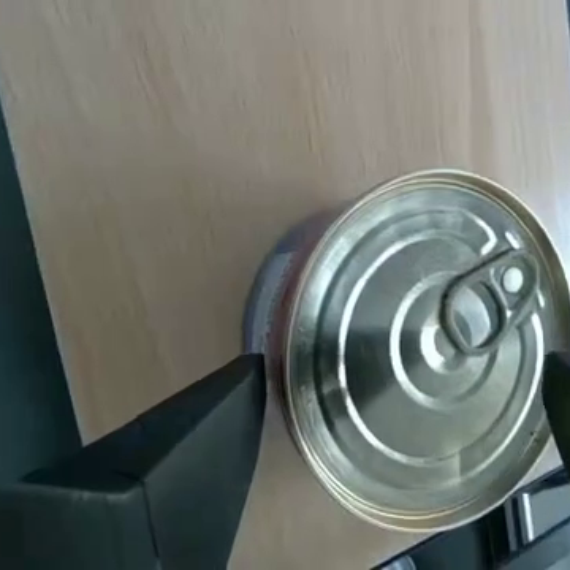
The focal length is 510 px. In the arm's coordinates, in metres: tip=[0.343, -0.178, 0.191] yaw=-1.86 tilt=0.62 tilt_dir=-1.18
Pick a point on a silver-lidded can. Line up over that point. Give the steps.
Silver-lidded can: pixel (425, 344)
Spot straight below the gripper: (395, 368)
Error right in the image ≈ 0.007 m
Error up in the image ≈ 0.005 m
Image right, in the arm's axes = (cos(yaw), sin(yaw)) = (cos(-1.86), sin(-1.86)) = (-0.285, -0.958)
Image up, in the arm's axes = (-sin(yaw), cos(yaw)) = (0.958, -0.285)
Move = error right · image right + error up · image up = 0.007 · (-0.285, -0.958) + 0.005 · (0.958, -0.285) = (0.003, -0.008) m
Target = tip + move = (0.343, -0.178) + (0.003, -0.008) = (0.346, -0.186) m
Length of the move = √(0.003² + (-0.008)²) = 0.009 m
Lined up before the move (within 0.02 m)? 0.009 < 0.02, so yes
